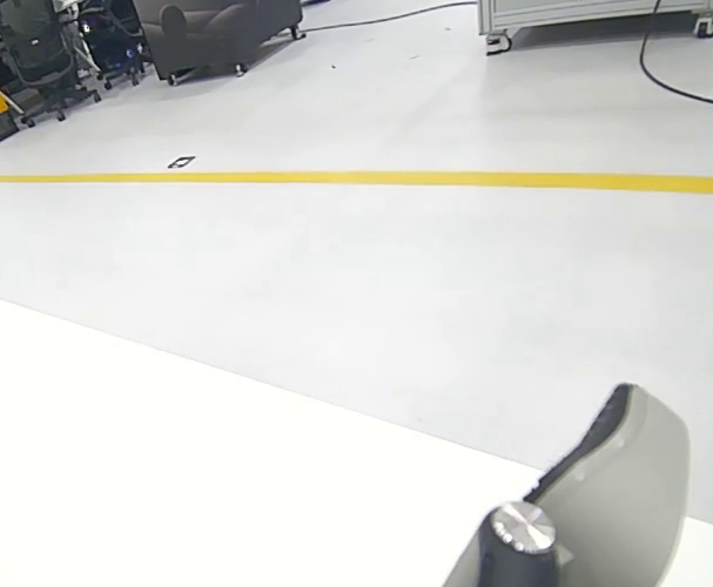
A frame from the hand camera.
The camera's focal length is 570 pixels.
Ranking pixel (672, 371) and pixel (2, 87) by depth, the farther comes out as pixel (2, 87).
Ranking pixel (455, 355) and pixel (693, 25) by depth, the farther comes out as pixel (693, 25).
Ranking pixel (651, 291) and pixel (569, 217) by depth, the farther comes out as pixel (569, 217).
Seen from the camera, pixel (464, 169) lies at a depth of 206 centimetres.
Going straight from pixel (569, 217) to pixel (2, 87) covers 260 centimetres.
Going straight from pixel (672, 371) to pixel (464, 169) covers 107 centimetres.
